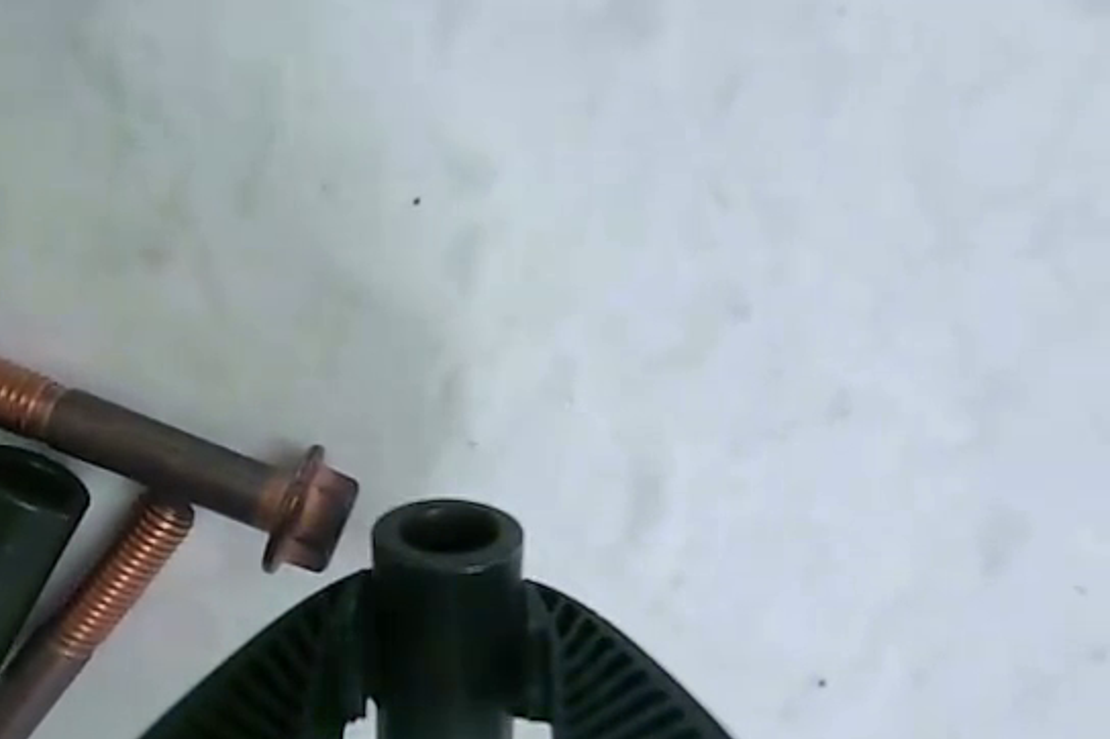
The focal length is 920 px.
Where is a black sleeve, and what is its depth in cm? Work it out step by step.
Pixel: (447, 650)
Edges: (367, 647), (528, 654)
Apparent size = √((528 − 367)² + (654 − 647)²) = 161 px
Real size ≈ 2.1 cm
Distance = focal length × real size ÷ apparent size = 920 × 2.1 ÷ 161 = 12.0 cm
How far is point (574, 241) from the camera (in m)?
0.138
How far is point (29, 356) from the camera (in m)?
0.139
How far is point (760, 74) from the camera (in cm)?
13.3
